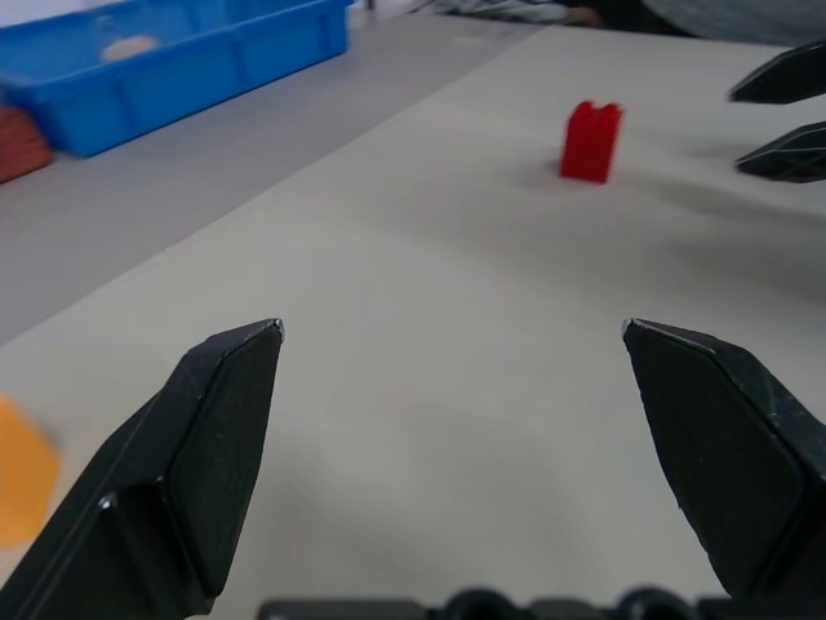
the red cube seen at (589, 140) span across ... 3.1 cm
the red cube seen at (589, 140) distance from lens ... 31.3 cm
